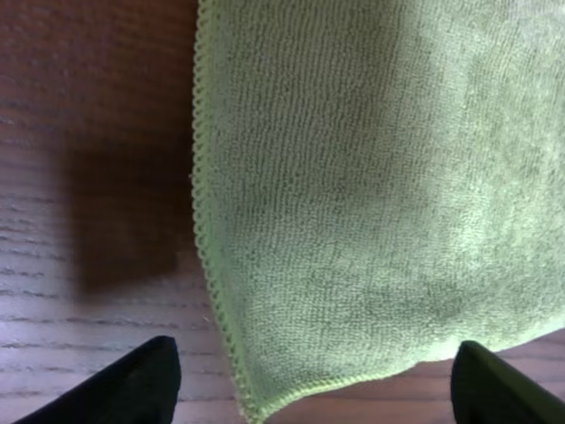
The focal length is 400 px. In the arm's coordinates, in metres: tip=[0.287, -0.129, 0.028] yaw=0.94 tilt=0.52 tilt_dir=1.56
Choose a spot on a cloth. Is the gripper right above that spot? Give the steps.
Cloth: at (447, 176)
Where the gripper would land: (262, 307)
Offset right in the image ≈ 0.074 m
Offset up in the image ≈ 0.040 m
Image right, in the arm's axes = (cos(yaw), sin(yaw)) = (cos(0.94), sin(0.94)) = (0.590, 0.808)
Image up, in the arm's axes = (-sin(yaw), cos(yaw)) = (-0.808, 0.590)
Move = offset right · image right + offset up · image up = 0.074 · (0.590, 0.808) + 0.040 · (-0.808, 0.590) = (0.011, 0.083) m
New position = tip + move = (0.287, -0.129) + (0.011, 0.083) = (0.298, -0.046) m
Length of the move = √(0.011² + 0.083²) = 0.084 m
Lined up (within 0.02 m)? 0.084 ≥ 0.02, so no
